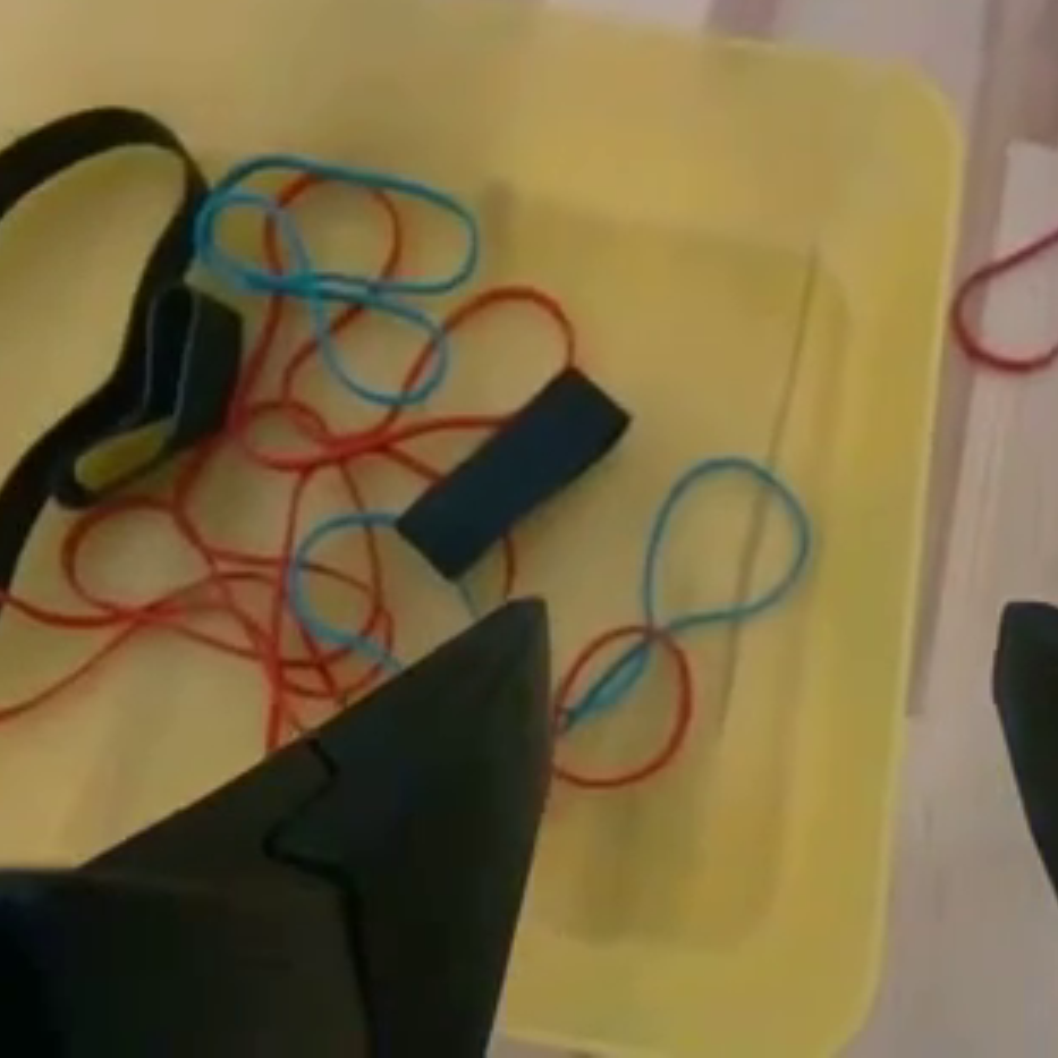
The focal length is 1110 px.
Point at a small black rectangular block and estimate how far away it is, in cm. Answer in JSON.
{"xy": [515, 471], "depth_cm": 24.2}
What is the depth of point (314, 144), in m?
0.28
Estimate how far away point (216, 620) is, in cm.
24.6
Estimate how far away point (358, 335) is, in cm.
26.8
